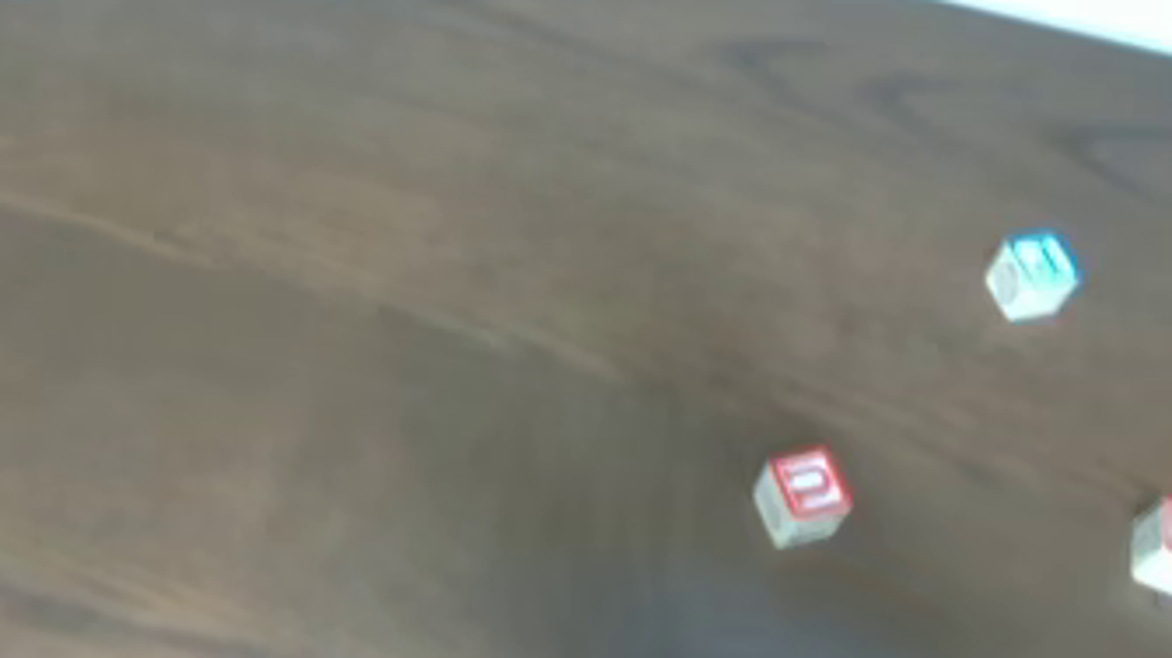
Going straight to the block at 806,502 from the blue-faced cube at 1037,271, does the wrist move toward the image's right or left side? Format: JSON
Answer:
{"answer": "left"}
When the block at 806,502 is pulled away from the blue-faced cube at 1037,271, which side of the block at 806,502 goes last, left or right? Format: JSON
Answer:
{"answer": "right"}
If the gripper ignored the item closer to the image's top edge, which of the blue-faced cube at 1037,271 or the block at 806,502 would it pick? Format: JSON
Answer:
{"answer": "the block"}
